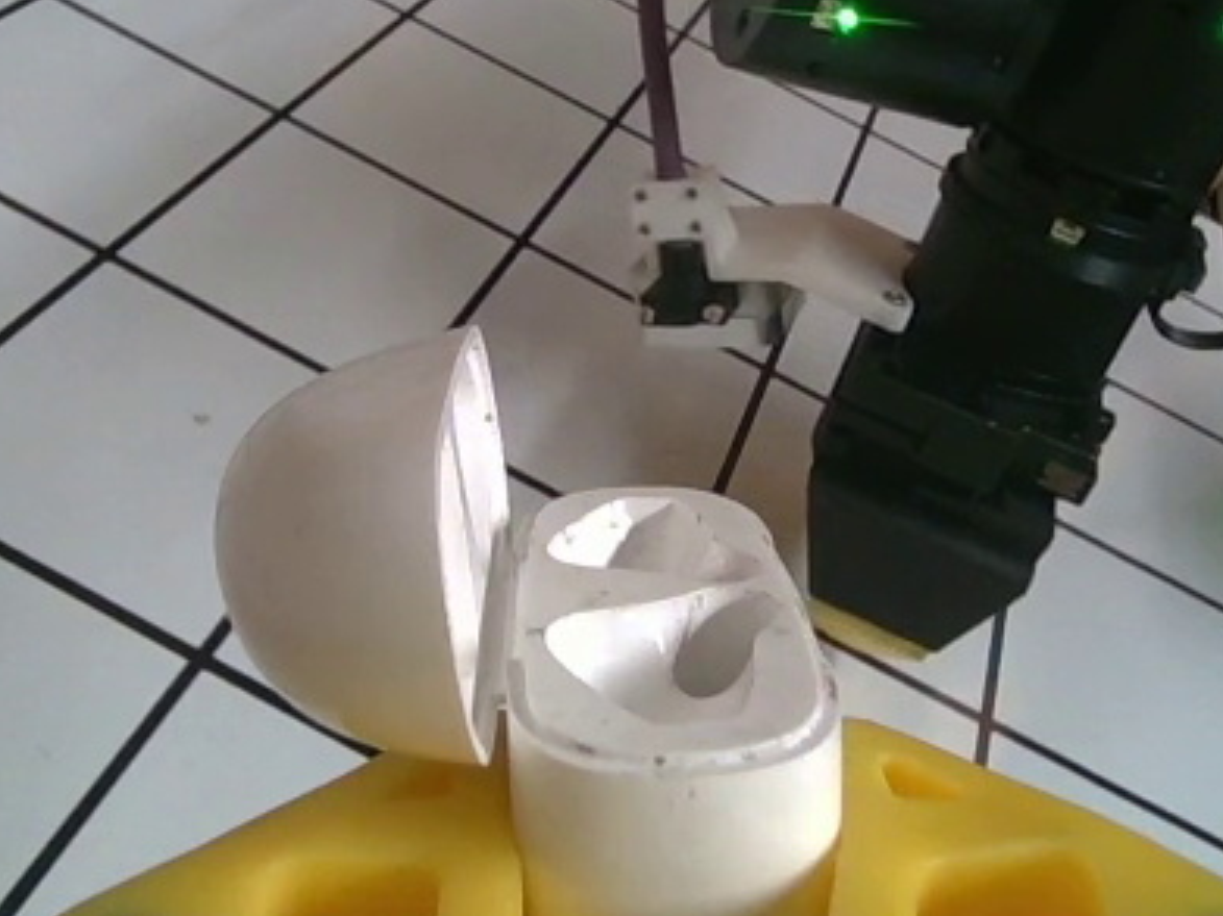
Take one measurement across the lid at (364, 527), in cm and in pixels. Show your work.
Physical size: about 2.3 cm
Endpoints: (364, 361), (364, 739)
Size in pixels = 739 - 361 = 378 px
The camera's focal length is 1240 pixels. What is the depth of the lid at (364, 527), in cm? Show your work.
Distance from the camera = focal length * physical size / size in pixels = 1240 * 2.3 / 378 = 7.5 cm
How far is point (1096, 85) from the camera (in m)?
0.269
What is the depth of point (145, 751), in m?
0.278
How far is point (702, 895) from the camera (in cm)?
6.8
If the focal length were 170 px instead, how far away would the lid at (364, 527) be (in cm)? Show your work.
Distance from the camera = focal length * physical size / size in pixels = 170 * 2.3 / 378 = 1.0 cm
